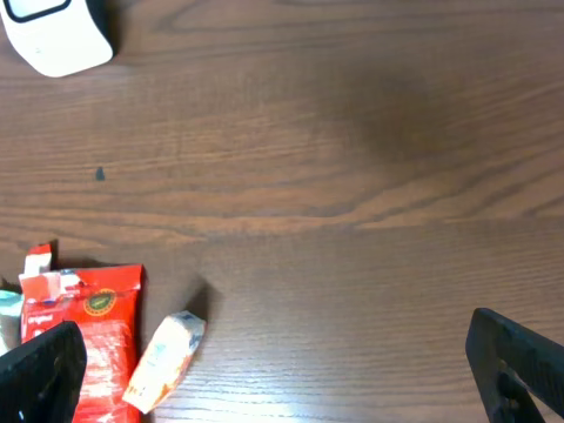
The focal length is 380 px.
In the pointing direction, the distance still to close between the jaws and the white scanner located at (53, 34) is 13.4 in.
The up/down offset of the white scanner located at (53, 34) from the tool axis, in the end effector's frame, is 2.9 in up.
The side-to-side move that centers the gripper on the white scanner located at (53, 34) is 8.5 in to the left.
